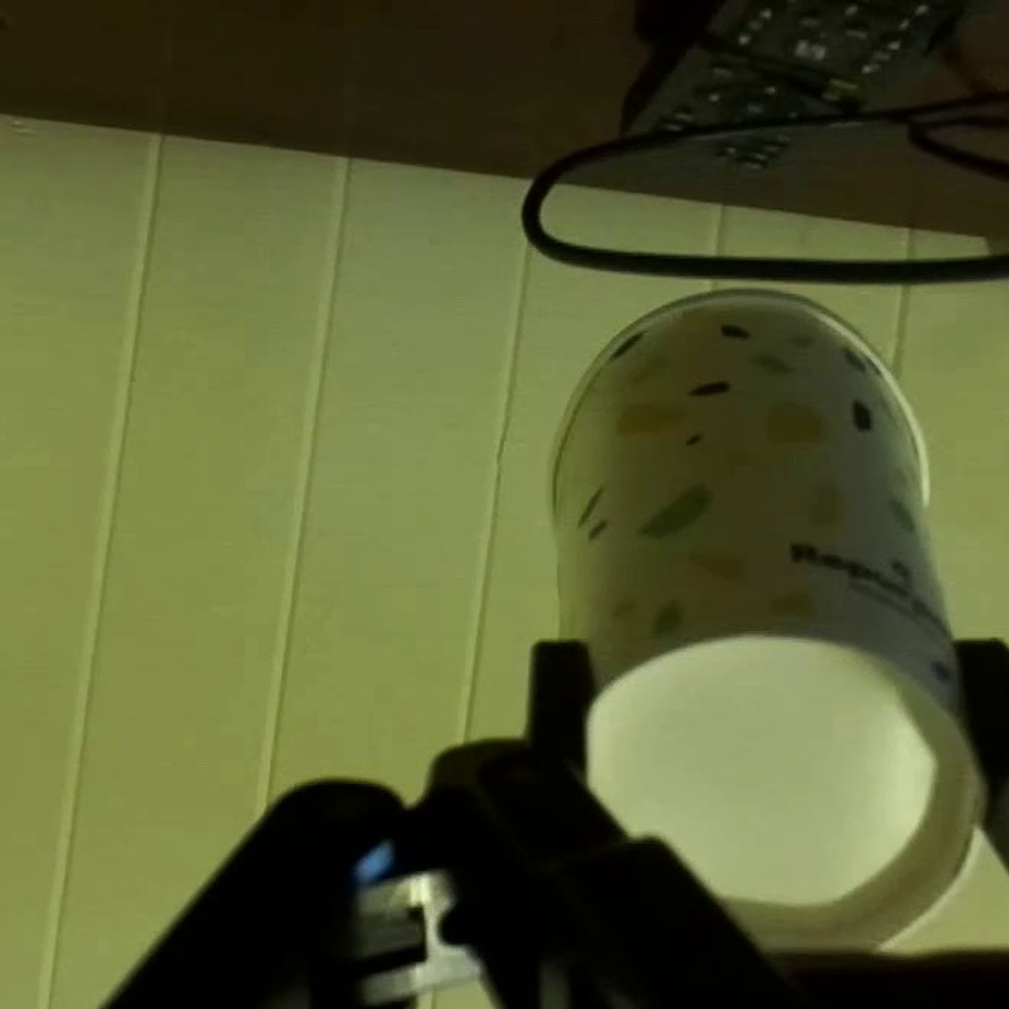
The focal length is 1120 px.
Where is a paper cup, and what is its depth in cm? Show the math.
Position in the image: (737, 472)
Opposite edges: (591, 654), (940, 594)
Apparent span = √((940 − 591)² + (654 − 594)²) = 354 px
True span ≈ 5.1 cm
Depth = focal length × true span ÷ apparent span = 1120 × 5.1 ÷ 354 = 16.1 cm
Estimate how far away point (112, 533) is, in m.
0.49
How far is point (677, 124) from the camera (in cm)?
33.2
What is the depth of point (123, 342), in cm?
48.5
